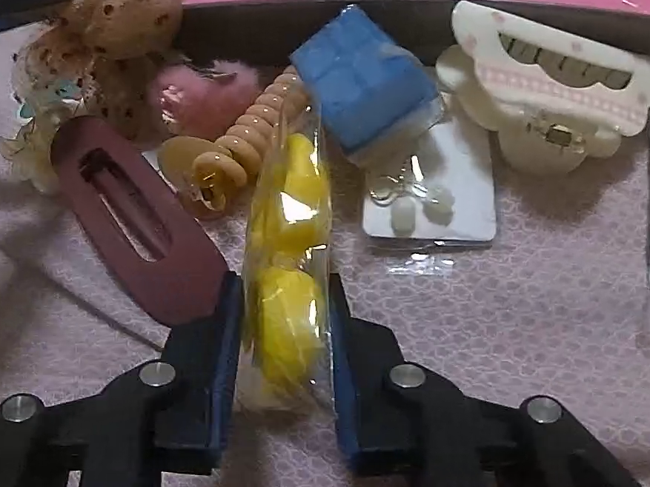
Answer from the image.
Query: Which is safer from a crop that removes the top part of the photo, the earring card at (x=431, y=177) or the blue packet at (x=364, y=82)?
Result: the earring card
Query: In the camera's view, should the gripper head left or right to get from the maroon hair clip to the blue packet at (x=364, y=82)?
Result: right
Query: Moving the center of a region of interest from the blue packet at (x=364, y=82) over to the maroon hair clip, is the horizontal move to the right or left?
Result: left
